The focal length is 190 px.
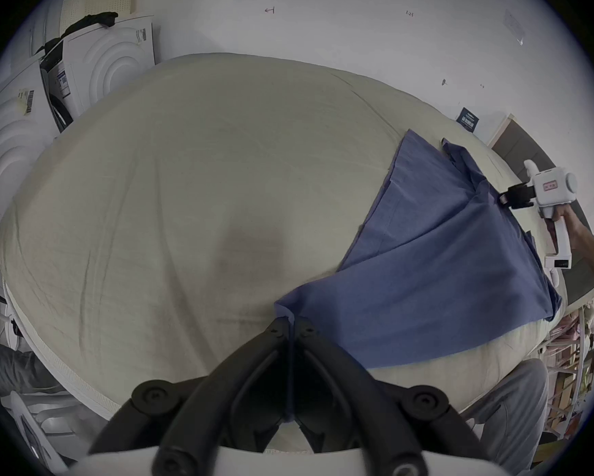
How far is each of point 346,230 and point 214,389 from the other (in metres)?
0.146

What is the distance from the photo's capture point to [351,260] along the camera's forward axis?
0.150 meters

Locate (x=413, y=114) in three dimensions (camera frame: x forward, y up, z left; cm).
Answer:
(43.2, 36.5, -34.6)

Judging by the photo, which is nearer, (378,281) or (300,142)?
(378,281)

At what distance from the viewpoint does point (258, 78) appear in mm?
355

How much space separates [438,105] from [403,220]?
121.3 cm

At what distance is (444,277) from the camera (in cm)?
15.7

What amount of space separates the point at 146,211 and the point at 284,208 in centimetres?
12.7

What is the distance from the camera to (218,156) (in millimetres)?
185

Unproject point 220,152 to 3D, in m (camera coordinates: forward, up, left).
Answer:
(0.188, 0.093, 0.083)

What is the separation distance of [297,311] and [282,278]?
0.025 m

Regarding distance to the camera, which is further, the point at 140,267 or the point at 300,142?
the point at 300,142

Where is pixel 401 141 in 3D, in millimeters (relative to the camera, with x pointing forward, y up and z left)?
(278, 167, -183)

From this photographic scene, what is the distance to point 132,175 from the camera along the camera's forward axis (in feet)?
0.515

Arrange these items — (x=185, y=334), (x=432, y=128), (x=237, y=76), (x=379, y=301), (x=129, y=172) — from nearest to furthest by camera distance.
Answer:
(x=185, y=334) → (x=379, y=301) → (x=129, y=172) → (x=237, y=76) → (x=432, y=128)

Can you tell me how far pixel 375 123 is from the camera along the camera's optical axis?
11.86 inches

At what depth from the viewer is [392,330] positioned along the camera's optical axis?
128 millimetres

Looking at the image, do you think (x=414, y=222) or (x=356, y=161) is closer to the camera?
(x=414, y=222)

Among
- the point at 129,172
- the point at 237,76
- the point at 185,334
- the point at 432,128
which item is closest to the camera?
the point at 185,334

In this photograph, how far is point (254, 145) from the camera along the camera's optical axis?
20.1cm

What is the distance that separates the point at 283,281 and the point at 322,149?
0.167 m

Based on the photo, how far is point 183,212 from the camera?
5.70 inches

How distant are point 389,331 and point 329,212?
0.111 metres
